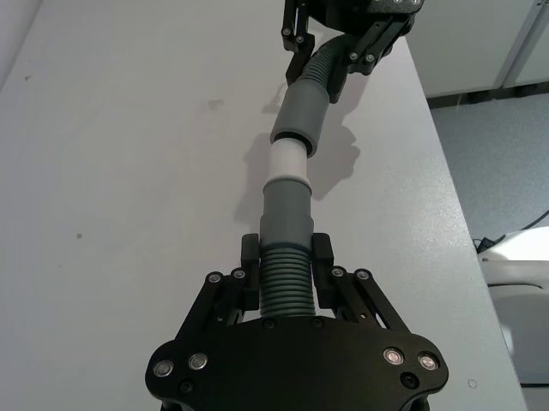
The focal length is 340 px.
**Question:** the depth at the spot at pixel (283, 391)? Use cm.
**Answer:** The spot at pixel (283, 391) is at a depth of 10.3 cm.

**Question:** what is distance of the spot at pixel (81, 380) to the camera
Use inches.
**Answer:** Measured from the camera, the spot at pixel (81, 380) is 9.1 in away.

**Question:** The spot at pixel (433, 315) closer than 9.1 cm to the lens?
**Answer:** No

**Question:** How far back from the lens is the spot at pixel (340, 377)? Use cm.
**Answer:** From the lens, the spot at pixel (340, 377) is about 10.5 cm away.

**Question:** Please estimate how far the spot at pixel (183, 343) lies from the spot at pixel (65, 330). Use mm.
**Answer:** The straight-line distance between the spot at pixel (183, 343) and the spot at pixel (65, 330) is 194 mm.

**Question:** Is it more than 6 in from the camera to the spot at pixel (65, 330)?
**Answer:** Yes

